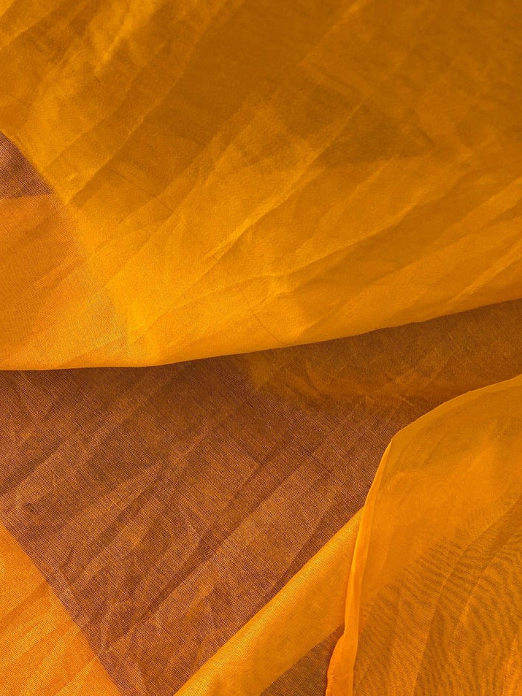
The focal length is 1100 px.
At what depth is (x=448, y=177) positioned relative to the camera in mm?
468

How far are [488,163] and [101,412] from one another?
28 centimetres

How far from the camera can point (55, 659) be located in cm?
59

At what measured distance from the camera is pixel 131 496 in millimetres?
623

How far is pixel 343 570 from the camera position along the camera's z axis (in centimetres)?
56

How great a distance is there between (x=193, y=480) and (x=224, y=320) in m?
0.12

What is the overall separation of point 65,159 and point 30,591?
242 mm

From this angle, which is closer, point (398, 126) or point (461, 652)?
point (398, 126)

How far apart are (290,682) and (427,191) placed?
252mm

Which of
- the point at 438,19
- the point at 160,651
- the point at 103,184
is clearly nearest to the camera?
the point at 438,19

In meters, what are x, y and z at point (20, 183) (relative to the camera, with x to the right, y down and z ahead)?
(-0.12, -0.08, 0.55)

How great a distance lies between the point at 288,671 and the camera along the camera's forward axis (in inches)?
22.0

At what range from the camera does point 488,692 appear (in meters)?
0.59

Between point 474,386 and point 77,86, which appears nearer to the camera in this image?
point 77,86

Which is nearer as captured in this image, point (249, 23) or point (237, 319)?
point (249, 23)

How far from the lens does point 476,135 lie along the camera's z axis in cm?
45

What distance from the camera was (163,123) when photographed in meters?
0.47

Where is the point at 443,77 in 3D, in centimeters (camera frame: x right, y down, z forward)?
(7, -11, 43)

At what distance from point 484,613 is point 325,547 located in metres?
0.09

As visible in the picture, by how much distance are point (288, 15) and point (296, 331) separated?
18 cm

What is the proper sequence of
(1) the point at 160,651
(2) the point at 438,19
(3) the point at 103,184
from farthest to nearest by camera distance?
(1) the point at 160,651 > (3) the point at 103,184 > (2) the point at 438,19

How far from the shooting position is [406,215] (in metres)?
0.48

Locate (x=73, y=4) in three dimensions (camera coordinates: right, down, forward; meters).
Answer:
(-0.08, -0.14, 0.44)
